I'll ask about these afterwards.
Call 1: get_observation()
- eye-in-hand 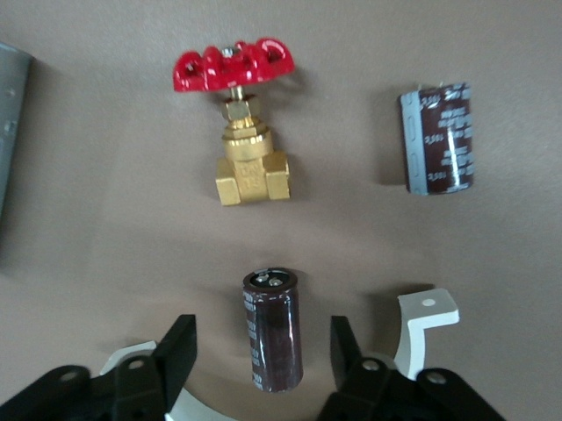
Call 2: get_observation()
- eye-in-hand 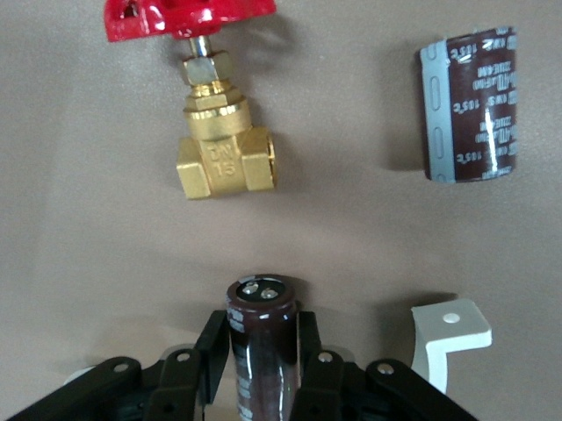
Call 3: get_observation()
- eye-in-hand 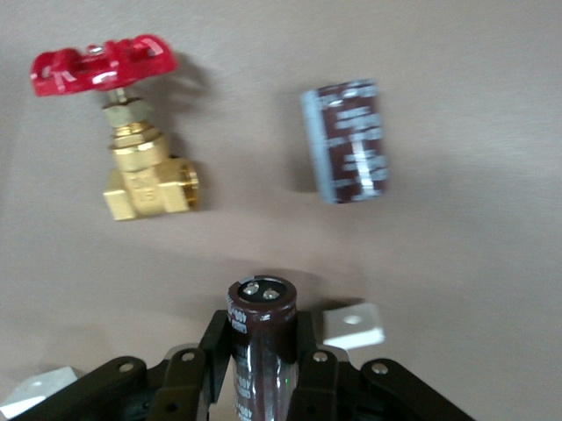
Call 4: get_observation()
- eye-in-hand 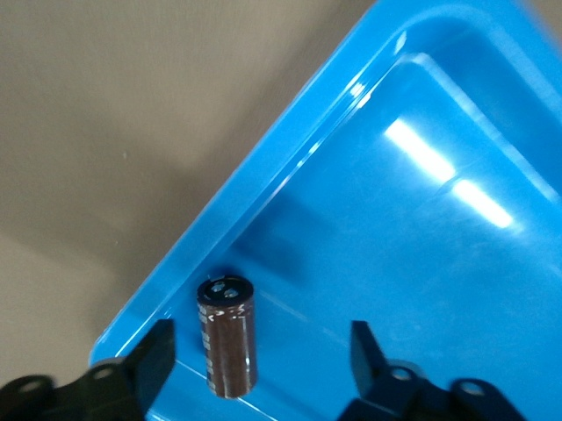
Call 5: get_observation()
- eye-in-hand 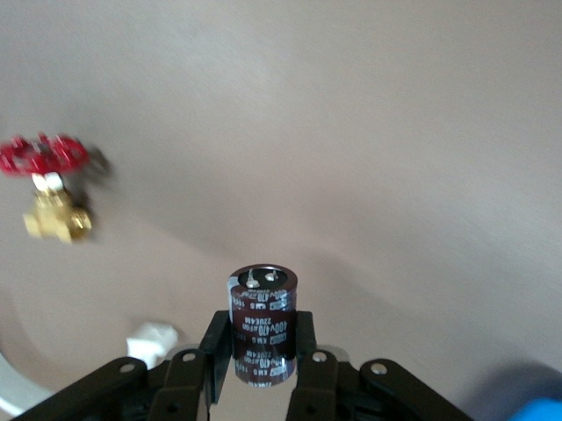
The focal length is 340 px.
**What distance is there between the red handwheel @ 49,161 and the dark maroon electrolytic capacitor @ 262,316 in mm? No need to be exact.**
about 177 millimeters

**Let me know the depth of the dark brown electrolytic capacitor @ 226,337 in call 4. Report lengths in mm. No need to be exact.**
about 168 millimeters

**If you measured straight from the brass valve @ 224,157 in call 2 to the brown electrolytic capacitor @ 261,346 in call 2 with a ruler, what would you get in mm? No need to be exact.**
about 79 millimeters

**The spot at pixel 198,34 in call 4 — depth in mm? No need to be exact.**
about 148 millimeters

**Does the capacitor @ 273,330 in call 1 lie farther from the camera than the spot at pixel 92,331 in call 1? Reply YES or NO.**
NO

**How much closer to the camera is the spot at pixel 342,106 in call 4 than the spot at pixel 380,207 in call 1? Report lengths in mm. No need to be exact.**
48 millimeters

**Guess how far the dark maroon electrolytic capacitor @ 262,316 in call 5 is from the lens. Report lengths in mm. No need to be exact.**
about 136 millimeters

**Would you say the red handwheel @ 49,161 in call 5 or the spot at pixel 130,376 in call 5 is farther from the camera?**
the red handwheel @ 49,161 in call 5

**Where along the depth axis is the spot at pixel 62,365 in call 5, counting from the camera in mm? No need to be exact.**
about 296 millimeters

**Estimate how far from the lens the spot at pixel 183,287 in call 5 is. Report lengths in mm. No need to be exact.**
about 266 millimeters

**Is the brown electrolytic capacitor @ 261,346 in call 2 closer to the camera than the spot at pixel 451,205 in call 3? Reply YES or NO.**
YES

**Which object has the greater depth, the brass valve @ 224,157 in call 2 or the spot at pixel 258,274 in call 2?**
the spot at pixel 258,274 in call 2

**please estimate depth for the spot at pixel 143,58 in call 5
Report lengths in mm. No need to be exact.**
about 231 millimeters

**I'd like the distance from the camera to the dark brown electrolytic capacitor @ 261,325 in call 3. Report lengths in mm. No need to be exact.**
about 140 millimeters

